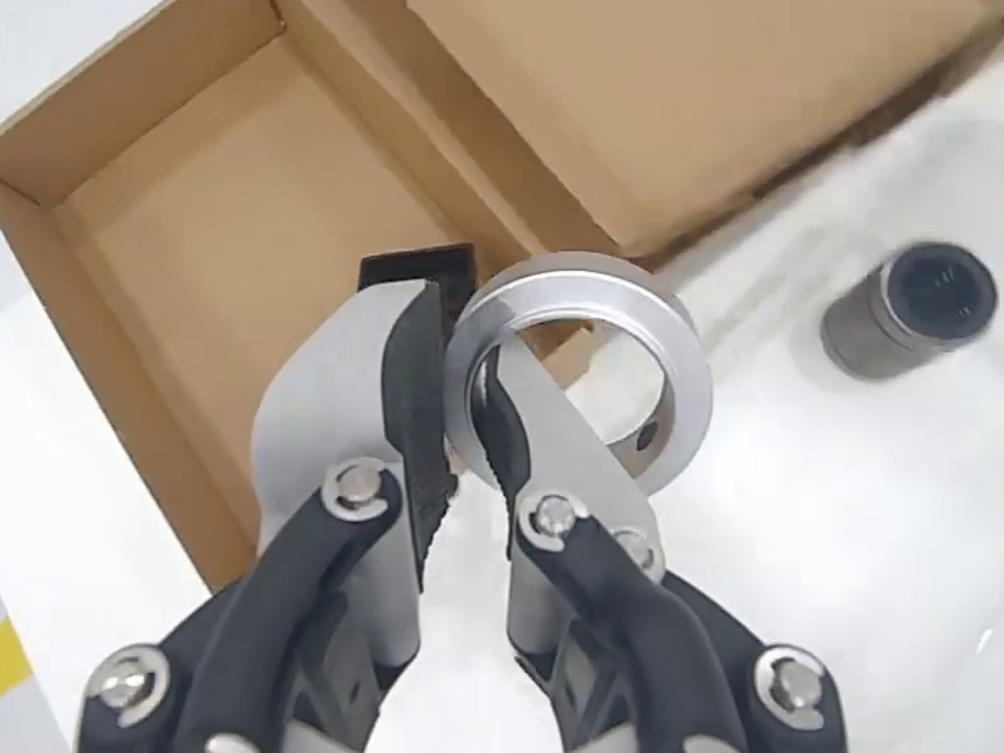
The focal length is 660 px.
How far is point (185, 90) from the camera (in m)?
0.43
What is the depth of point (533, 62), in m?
0.35
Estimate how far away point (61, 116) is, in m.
0.39
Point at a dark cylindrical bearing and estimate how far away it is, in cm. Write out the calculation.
Position in the image: (924, 303)
Edge pixels: (883, 262), (932, 359)
Span in pixels = √((932 − 883)² + (359 − 262)²) = 109 px
Real span ≈ 4.8 cm
Depth = focal length × real span / span in pixels = 660 × 4.8 / 109 = 29.1 cm
